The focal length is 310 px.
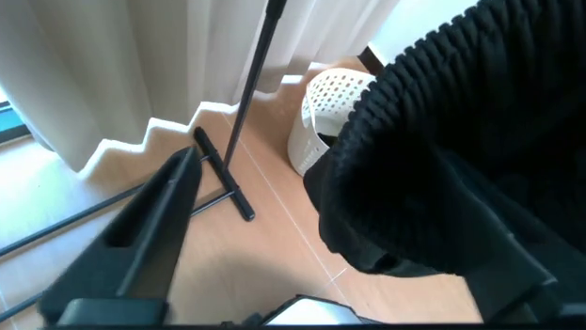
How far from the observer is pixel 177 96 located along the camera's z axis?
40.25 inches

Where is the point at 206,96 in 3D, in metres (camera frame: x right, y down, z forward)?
(-0.344, -0.273, 1.217)

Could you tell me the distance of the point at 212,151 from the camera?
3.835 feet

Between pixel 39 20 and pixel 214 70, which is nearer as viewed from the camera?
pixel 39 20

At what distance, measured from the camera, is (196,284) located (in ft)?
3.265

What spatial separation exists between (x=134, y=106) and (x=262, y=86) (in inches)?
21.60

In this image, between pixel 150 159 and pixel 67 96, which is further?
pixel 150 159

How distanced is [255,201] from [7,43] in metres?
0.811

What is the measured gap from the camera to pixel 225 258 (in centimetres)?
105.8

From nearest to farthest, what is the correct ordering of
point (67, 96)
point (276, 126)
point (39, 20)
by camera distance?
point (39, 20), point (67, 96), point (276, 126)

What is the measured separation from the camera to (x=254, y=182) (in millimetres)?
1211

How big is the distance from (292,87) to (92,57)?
92.4 cm

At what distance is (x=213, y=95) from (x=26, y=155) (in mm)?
650

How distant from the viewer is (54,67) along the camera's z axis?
2.270 ft

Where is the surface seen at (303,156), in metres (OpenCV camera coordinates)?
(0.036, -0.032, 1.141)

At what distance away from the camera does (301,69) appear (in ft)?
4.650

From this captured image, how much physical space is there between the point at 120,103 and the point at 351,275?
970 mm

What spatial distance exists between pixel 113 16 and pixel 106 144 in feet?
1.856

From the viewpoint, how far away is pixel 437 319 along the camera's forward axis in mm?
1197

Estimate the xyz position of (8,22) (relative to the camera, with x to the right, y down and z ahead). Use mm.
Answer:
(-513, -258, 551)

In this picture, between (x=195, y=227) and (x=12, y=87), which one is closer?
(x=12, y=87)

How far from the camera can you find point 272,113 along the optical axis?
1385 mm

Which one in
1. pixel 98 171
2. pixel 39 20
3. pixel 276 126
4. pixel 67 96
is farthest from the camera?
pixel 276 126
